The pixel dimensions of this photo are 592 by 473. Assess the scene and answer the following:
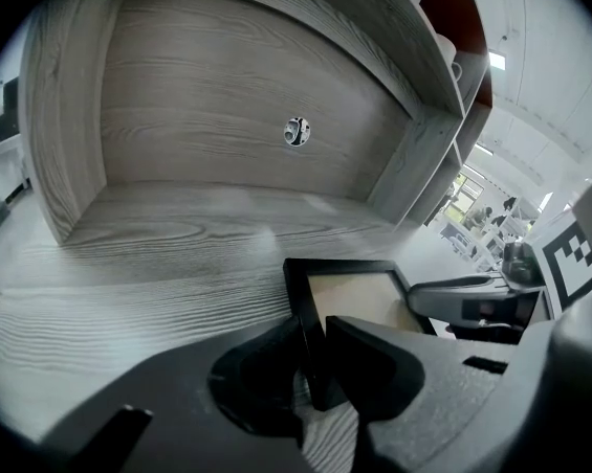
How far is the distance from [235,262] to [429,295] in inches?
7.68

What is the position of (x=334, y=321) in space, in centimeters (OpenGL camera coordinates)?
(2.4, -5.4, -9.0)

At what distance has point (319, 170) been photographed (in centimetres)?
32.7

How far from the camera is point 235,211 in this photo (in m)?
0.205

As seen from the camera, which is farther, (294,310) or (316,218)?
(316,218)

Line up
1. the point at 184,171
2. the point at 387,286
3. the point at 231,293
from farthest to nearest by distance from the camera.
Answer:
the point at 184,171
the point at 387,286
the point at 231,293

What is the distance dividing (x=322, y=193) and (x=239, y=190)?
7.90 inches

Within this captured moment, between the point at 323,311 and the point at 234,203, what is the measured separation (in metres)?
0.186

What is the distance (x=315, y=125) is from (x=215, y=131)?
0.564ft

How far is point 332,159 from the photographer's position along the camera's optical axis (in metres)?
0.322

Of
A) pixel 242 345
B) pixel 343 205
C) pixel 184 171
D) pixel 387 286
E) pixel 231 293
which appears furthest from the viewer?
pixel 343 205

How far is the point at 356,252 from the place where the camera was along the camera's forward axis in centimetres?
22.4

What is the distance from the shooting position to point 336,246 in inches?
8.67

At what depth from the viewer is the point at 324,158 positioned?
0.312 meters

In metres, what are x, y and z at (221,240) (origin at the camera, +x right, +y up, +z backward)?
(-0.079, -0.004, -0.160)

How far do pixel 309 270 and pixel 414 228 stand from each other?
0.511 meters

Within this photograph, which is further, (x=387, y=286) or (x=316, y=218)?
(x=316, y=218)

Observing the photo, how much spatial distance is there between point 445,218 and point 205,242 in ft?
11.003

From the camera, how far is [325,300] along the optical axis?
121 millimetres

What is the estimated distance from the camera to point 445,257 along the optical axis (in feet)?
1.230

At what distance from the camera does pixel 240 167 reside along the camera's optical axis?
0.254m

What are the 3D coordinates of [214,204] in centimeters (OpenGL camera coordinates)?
(-11.1, 4.4, -20.3)

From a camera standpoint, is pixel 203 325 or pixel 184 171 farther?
pixel 184 171
